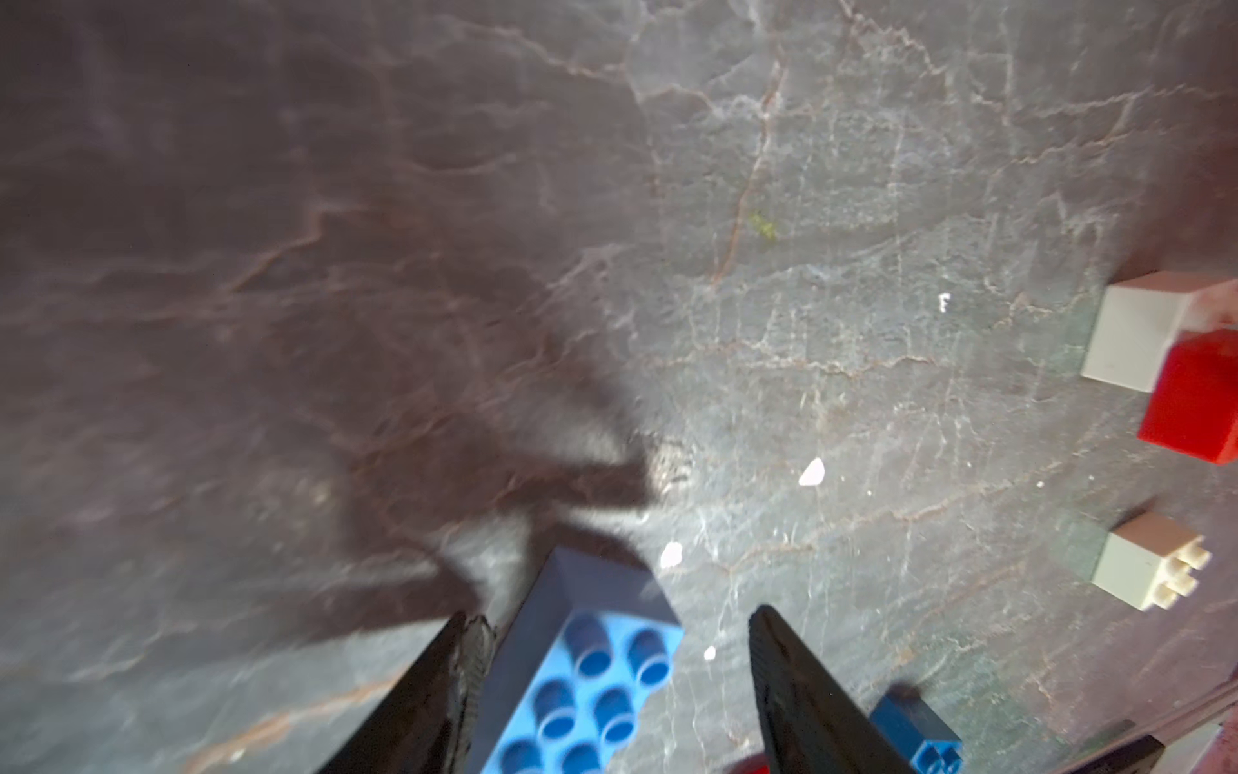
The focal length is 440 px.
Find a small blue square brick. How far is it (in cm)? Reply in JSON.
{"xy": [590, 643], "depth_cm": 8.9}
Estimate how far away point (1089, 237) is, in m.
0.139
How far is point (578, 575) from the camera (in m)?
0.101
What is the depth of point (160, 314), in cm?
6.8
